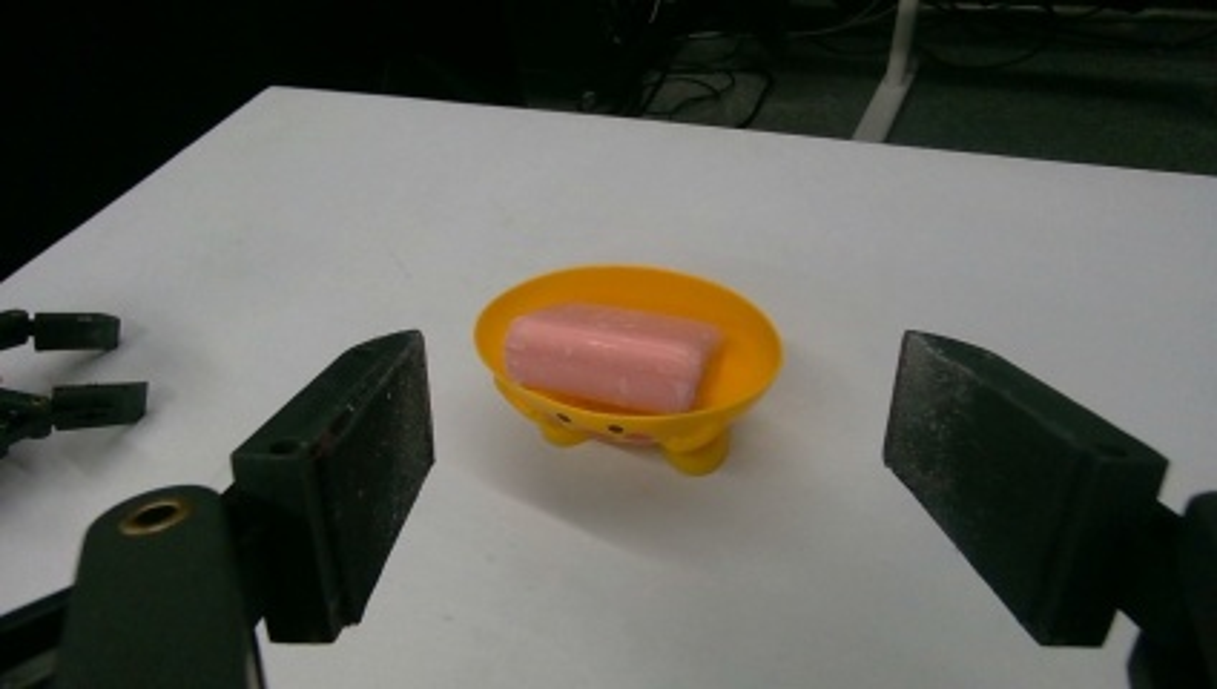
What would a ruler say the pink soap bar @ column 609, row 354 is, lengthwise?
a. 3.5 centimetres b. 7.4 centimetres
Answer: b
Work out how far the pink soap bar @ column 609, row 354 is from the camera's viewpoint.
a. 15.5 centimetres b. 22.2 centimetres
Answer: b
